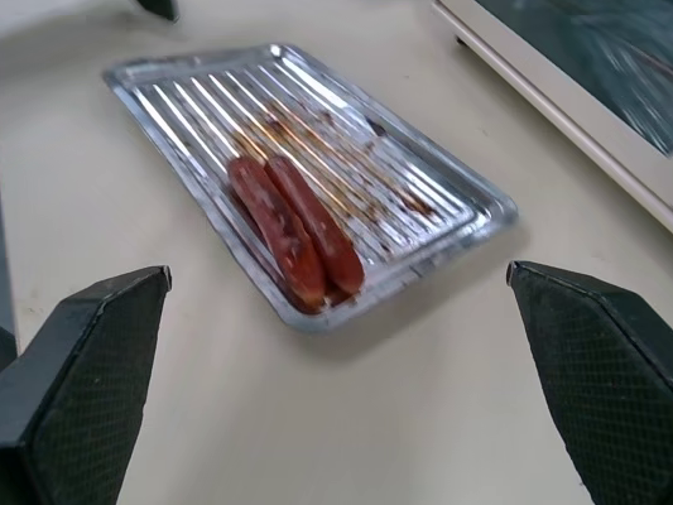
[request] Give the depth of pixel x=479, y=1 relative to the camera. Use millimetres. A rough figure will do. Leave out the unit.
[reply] 348
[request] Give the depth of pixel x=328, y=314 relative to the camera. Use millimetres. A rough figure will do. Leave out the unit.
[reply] 206
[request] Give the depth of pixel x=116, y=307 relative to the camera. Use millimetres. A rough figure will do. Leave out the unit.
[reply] 75
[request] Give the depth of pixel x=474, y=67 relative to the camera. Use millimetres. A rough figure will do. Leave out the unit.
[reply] 387
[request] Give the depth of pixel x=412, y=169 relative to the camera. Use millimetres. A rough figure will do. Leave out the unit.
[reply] 285
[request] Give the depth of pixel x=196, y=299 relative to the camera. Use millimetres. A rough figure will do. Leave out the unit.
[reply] 216
